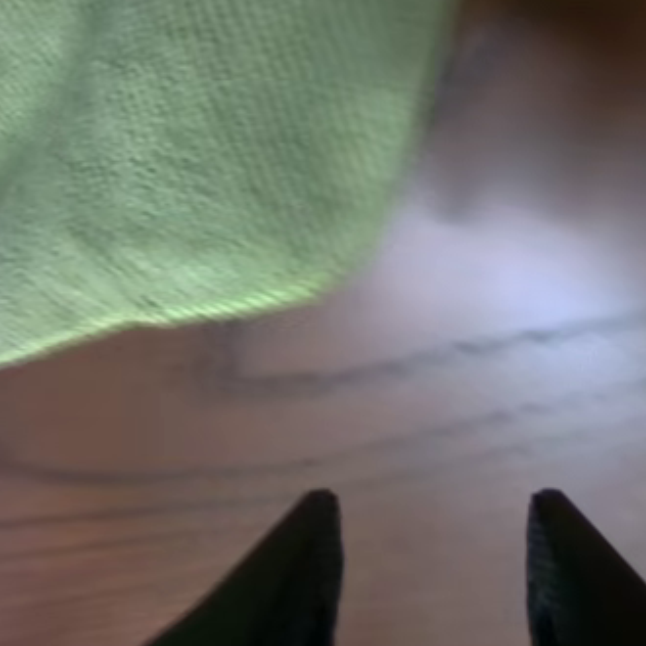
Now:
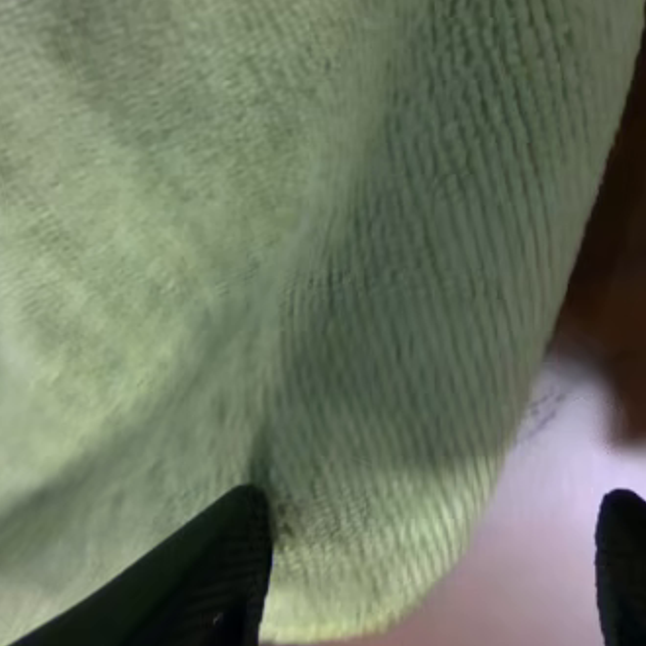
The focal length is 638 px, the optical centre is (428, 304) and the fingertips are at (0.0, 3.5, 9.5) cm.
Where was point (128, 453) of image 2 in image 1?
[25, 166]
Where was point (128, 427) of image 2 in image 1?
[23, 141]
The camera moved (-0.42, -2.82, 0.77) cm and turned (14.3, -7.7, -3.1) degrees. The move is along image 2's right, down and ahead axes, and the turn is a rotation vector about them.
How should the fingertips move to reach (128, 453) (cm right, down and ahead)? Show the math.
Same point in image 1: (25, 166)
Lens distortion: small
With the camera's turn undone = (25, 166) rotated by (-14.3, 7.7, 3.1) degrees = (147, 314)
Parallax in y = 314 - 453 = -139 px
Pixels from centre = 314 - 304 = 10 px
Depth = (focal length * move down - pixels from centre * move ahead) / parallax = (638 * (-2.82) - 10 * 0.77) / (-139) = (-1799.16 - 7.7) / (-139) = -1806.86 / (-139) = 13.0 cm
Right of the camera = (x - centre x) * depth / focal length = (128 - 428) * 13.0 / 638 = -6.1 cm
Down from the camera = (y - centre y) * depth / focal length = (453 - 304) * 13.0 / 638 = 3.0 cm
Offset = (right, down, depth) - fingertips = (-6.1, 3.0, 13.0) - (0.0, 3.5, 9.5) = (-6.1, -0.5, 3.5) cm
Is that point where the fingertips would close? no
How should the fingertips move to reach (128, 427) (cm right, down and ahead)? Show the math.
Same point in image 1: (23, 141)
Lens distortion: small
With the camera's turn undone = (23, 141) rotated by (-14.3, 7.7, 3.1) degrees = (150, 292)
Parallax in y = 292 - 427 = -135 px
Pixels from centre = 292 - 304 = -12 px
Depth = (focal length * move down - pixels from centre * move ahead) / parallax = (638 * (-2.82) - (-12) * 0.77) / (-135) = (-1799.16 - (-9.24)) / (-135) = -1789.92 / (-135) = 13.3 cm
Right of the camera = (x - centre x) * depth / focal length = (128 - 428) * 13.3 / 638 = -6.3 cm
Down from the camera = (y - centre y) * depth / focal length = (427 - 304) * 13.3 / 638 = 2.6 cm
Offset = (right, down, depth) - fingertips = (-6.3, 2.6, 13.3) - (0.0, 3.5, 9.5) = (-6.3, -0.9, 3.8) cm
Is that point where the fingertips would close? no
